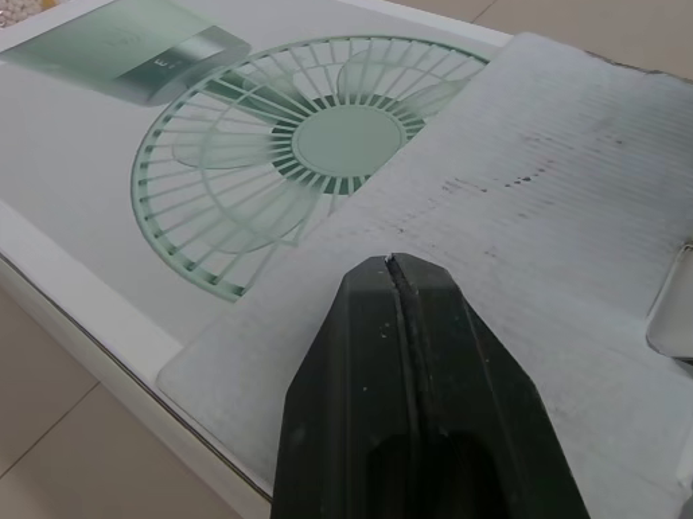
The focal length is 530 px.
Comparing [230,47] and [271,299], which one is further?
[230,47]

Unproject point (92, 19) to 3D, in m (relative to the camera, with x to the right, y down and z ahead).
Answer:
(-0.097, -0.092, 0.200)

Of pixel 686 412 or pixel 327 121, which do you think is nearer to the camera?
pixel 686 412

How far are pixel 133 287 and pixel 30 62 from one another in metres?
0.12

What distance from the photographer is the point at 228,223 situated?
0.416 ft

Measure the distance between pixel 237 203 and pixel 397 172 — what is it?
40mm

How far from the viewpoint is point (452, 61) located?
0.16 m

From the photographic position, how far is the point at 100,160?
141mm

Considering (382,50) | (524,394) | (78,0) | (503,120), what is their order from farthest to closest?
(78,0) > (382,50) > (503,120) > (524,394)

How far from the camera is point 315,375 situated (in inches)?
2.70

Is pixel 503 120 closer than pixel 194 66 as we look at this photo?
Yes

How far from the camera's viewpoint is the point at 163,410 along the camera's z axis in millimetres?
99

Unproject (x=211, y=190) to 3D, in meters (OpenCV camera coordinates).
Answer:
(-0.034, -0.018, 0.134)

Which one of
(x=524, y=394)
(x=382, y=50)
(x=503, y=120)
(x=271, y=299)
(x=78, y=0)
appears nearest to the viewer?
(x=524, y=394)

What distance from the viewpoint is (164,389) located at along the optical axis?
0.10 meters

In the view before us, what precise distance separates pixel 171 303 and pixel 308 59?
0.10m

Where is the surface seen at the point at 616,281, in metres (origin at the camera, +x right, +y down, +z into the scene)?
(0.054, 0.004, 0.104)

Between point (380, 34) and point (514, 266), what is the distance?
0.11 meters

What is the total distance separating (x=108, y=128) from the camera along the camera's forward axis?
151 mm

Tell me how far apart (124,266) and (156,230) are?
11mm

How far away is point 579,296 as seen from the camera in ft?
0.33

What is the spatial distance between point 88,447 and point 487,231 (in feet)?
0.47

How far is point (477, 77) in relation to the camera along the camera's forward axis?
5.95 inches
